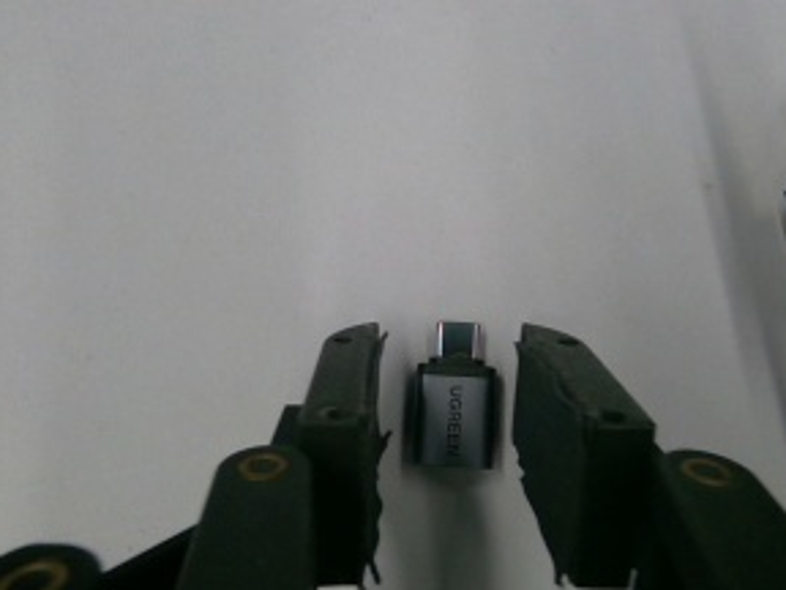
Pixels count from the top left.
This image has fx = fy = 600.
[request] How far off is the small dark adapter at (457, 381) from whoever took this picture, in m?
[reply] ~0.107 m
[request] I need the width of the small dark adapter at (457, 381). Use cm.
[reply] ~1.4 cm
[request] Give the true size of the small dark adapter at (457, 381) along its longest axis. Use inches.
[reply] ~1.0 in
